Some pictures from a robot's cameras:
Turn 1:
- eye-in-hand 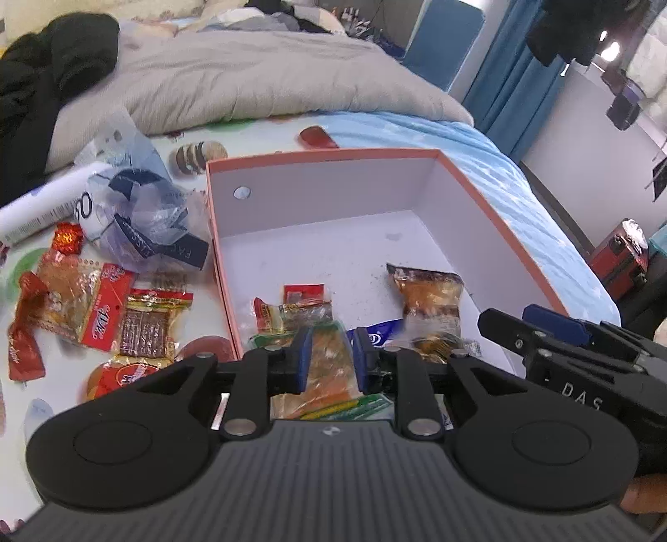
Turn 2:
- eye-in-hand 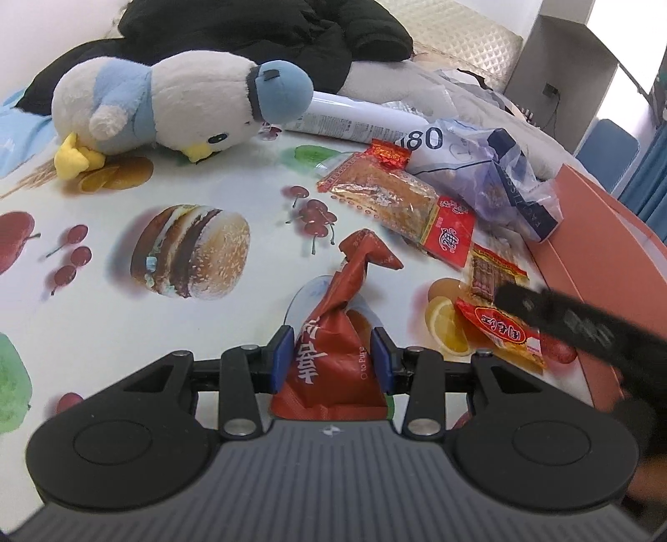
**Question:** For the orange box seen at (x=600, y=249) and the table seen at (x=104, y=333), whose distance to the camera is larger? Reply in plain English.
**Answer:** The orange box sits farther back.

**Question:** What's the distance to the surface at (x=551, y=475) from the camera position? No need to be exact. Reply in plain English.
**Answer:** Roughly 4 cm.

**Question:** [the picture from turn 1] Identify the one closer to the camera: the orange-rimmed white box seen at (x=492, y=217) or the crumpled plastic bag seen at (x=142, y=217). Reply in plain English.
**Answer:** The crumpled plastic bag, by the look of it.

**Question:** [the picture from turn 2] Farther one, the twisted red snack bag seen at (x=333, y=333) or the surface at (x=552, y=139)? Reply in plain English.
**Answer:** That would be the surface at (x=552, y=139).

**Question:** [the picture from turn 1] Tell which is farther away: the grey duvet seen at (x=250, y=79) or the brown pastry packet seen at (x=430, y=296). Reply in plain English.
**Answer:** The grey duvet is more distant.

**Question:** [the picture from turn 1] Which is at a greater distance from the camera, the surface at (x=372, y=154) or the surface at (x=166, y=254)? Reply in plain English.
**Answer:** The surface at (x=372, y=154) lies farther out.

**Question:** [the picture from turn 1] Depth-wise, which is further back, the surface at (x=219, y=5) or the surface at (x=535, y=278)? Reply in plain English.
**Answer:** The surface at (x=219, y=5) sits farther back.

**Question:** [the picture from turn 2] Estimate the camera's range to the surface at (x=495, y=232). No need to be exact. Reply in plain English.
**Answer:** 34 cm.

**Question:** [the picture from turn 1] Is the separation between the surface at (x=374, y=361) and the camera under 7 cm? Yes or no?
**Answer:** no

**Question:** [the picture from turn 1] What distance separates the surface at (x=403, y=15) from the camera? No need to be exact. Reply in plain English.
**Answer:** 133 cm from the camera.

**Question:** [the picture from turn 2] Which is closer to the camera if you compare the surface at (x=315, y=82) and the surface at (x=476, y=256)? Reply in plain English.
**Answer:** The closer one is the surface at (x=476, y=256).

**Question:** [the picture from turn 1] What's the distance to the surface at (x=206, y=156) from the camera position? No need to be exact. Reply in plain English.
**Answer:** 45 cm.

